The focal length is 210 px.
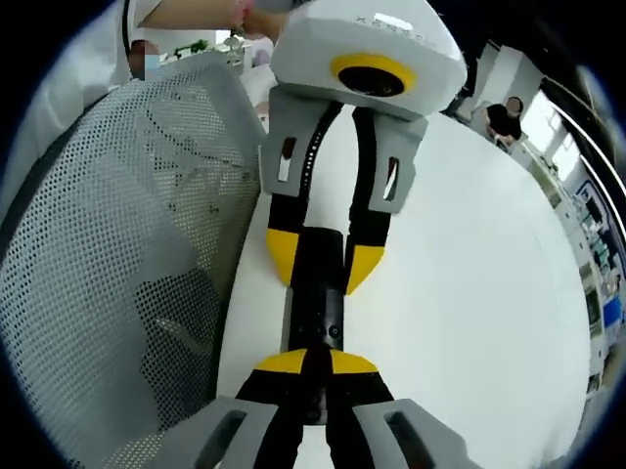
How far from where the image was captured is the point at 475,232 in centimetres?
22.1

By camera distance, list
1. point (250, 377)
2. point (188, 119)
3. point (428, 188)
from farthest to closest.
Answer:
point (428, 188) > point (188, 119) > point (250, 377)

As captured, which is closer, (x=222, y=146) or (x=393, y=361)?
(x=393, y=361)

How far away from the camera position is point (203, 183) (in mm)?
160

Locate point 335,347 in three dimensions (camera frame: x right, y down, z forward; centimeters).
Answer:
(1.4, 6.5, 12.6)

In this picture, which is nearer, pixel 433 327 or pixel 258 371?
pixel 258 371

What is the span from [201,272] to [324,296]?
10.7 centimetres

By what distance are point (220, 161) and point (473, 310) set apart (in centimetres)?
30.0

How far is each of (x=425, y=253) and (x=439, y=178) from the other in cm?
16.4

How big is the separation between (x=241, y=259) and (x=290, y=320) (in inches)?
2.58

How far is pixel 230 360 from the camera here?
0.408 ft

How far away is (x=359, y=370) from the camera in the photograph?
0.254ft

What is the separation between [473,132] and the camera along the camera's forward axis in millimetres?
523

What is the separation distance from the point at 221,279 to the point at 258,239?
52 millimetres

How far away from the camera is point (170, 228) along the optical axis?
0.13 m

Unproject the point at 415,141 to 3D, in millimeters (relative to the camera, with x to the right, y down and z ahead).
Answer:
(56, -61, 94)

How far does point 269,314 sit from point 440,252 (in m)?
0.18

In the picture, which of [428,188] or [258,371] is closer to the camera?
[258,371]

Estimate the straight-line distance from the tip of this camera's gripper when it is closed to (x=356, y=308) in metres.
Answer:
0.04

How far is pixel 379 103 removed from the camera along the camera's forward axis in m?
0.07

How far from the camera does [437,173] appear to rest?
0.28 meters

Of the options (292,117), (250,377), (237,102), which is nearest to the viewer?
(250,377)

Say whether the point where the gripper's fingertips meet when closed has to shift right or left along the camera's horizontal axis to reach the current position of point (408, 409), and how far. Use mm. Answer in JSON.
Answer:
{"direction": "right", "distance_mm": 18}

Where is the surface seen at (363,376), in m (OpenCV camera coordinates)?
(0.020, 0.052, 0.072)

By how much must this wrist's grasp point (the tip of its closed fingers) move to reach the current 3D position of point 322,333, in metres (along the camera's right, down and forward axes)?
(-0.006, 0.000, 0.001)

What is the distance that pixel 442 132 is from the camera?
1.311 feet

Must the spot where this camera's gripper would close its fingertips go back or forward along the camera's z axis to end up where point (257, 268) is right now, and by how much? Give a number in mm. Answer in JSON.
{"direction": "forward", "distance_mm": 36}
